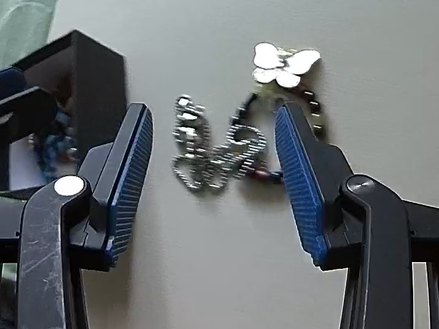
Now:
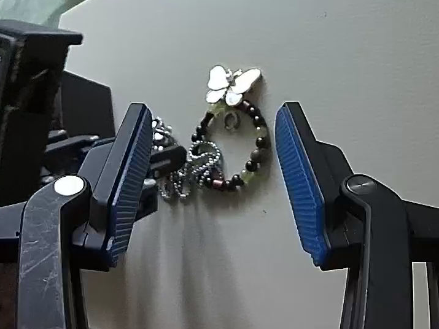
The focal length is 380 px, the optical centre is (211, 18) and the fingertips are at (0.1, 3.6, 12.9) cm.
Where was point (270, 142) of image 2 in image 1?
[326, 132]
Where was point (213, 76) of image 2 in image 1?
[260, 53]
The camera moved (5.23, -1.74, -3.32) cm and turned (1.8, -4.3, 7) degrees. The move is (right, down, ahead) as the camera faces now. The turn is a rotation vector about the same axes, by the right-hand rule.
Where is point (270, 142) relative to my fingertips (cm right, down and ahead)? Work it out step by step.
In image 1: (326, 132)
Lens distortion: large, but it mostly cancels out here
Corrected for the turn = (326, 132) rotated by (-1.8, 4.3, -7) degrees = (374, 131)
Disparity in x = 374 - 270 = 104 px
Pixels from centre = 374 - 211 = 163 px
Depth = (focal length × move right - pixels from centre × move ahead) / disparity = (380 × 5.23 - 163 × (-3.32)) / 104 = (1987.4 - (-541.16)) / 104 = 2528.56 / 104 = 24.3 cm
Right of the camera ≈ 4.0 cm
Down from the camera ≈ 8.4 cm
Offset = (right, down, depth) - fingertips = (4.0, 8.4, 24.3) - (0.1, 3.6, 12.9) = (3.9, 4.8, 11.4) cm
Between the fingers? no
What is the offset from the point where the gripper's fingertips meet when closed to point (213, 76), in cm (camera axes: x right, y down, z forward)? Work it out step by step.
In image 1: (260, 53)
Lens distortion: small
Corrected for the turn = (260, 53) rotated by (-1.8, 4.3, -7) degrees = (294, 57)
Disparity in x = 294 - 213 = 81 px
Pixels from centre = 294 - 211 = 83 px
Depth = (focal length × move right - pixels from centre × move ahead) / disparity = (380 × 5.23 - 83 × (-3.32)) / 81 = (1987.4 - (-275.56)) / 81 = 2262.96 / 81 = 27.9 cm
Right of the camera = (x - centre x) × depth / focal length = (213 - 211) × 27.9 / 380 = 0.1 cm
Down from the camera = (y - centre y) × depth / focal length = (76 - 18) × 27.9 / 380 = 4.3 cm
Offset = (right, down, depth) - fingertips = (0.1, 4.3, 27.9) - (0.1, 3.6, 12.9) = (0.0, 0.7, 15.0) cm
Between the fingers? no
